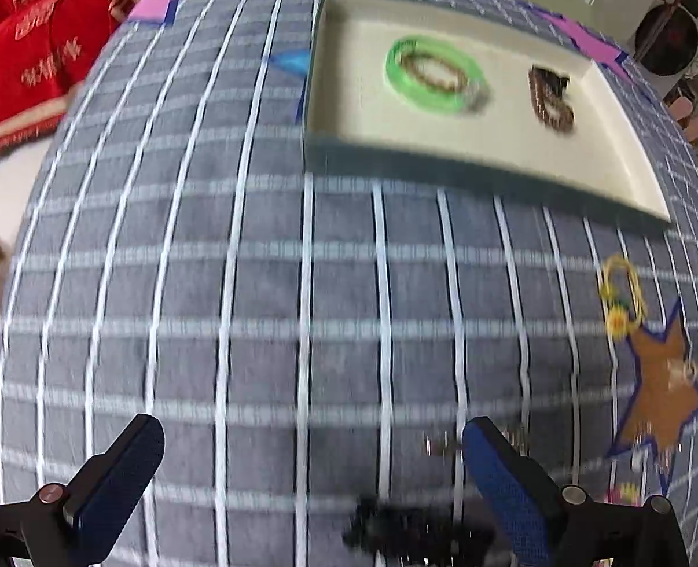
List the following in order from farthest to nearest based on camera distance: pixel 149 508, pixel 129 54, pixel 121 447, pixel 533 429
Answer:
pixel 129 54, pixel 533 429, pixel 149 508, pixel 121 447

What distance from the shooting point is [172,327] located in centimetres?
16.5

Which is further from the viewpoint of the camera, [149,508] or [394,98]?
[394,98]

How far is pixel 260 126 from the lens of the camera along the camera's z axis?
0.700 ft

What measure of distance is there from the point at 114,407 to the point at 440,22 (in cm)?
39.1

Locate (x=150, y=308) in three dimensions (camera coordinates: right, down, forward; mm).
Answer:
(-104, 12, 167)

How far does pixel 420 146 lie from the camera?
0.213 meters

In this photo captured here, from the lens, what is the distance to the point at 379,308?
17.7 cm

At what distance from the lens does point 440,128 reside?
221 millimetres

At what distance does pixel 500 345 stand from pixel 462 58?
0.735 feet

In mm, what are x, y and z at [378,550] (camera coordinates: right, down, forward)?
(18, 127, 136)

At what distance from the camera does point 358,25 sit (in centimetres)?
26.5

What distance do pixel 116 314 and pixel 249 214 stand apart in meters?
0.093

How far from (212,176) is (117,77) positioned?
0.178 m

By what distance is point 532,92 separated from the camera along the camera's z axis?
23.9 cm

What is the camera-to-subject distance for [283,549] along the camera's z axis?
0.133m

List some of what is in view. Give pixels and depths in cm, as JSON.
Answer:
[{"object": "black toothed hair clip", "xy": [418, 536], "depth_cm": 14.0}]

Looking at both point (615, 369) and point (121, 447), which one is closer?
point (121, 447)
